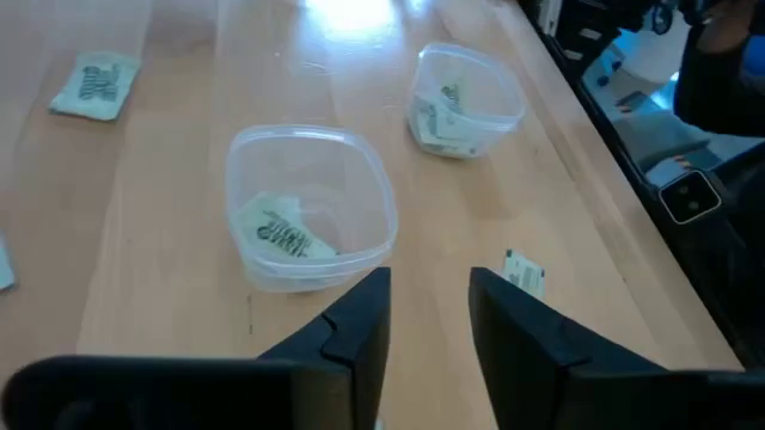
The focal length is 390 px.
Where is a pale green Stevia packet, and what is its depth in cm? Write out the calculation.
Location: (91, 97)
Opposite edges: (70, 75), (124, 98)
Size in the image = sqrt((124 - 70)**2 + (98 - 75)**2) = 59 px
Real size ~ 3.6 cm
Depth = focal length * real size / size in the image = 390 * 3.6 / 59 = 23.8 cm
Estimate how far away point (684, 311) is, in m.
0.333
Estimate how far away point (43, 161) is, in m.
0.212
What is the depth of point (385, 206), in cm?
27.3
